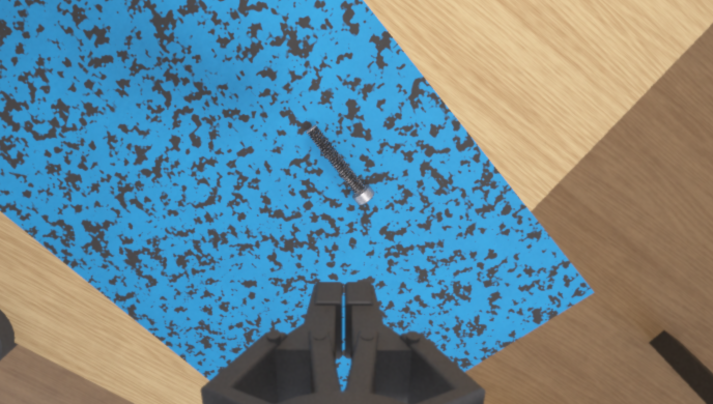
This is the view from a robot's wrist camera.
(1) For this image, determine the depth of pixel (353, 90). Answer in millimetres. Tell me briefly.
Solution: Roughly 351 mm.
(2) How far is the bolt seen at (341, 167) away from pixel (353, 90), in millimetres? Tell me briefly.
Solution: Estimated: 65 mm.
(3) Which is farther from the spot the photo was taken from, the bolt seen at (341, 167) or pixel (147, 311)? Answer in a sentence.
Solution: It would be pixel (147, 311).
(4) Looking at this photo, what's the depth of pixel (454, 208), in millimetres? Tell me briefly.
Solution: Around 390 mm.
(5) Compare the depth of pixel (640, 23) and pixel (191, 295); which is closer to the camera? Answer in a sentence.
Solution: Pixel (640, 23) is nearer.
